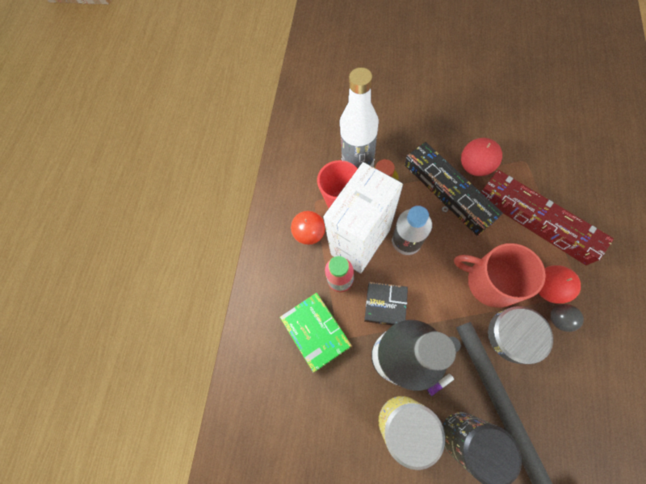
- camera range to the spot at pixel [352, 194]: 0.477m
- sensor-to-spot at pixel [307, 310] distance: 0.587m
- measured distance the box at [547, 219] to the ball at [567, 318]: 0.163m
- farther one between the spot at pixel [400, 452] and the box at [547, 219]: The box at [547, 219]
